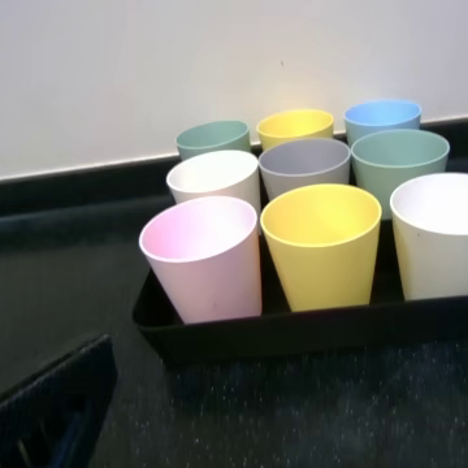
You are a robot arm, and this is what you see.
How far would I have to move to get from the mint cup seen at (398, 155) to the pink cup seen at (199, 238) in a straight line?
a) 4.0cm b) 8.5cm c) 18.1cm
c
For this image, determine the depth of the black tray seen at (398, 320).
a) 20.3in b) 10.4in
b
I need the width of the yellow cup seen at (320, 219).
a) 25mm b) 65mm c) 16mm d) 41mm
b
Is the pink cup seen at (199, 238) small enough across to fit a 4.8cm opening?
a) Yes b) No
b
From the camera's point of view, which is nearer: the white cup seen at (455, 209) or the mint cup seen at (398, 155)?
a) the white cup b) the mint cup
a
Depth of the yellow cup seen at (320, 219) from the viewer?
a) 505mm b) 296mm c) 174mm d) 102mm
b
